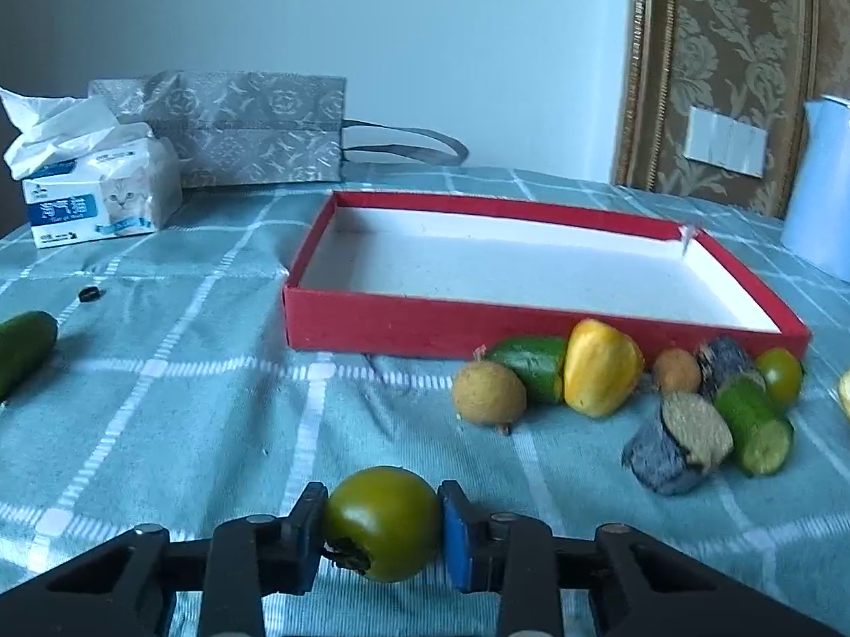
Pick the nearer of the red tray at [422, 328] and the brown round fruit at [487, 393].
brown round fruit
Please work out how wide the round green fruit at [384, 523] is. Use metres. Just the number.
0.032
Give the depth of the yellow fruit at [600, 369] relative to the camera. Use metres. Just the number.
0.201
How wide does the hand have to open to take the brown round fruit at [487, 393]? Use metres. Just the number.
0.034
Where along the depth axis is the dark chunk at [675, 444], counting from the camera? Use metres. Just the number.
0.165
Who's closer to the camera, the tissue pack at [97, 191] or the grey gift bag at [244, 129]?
tissue pack
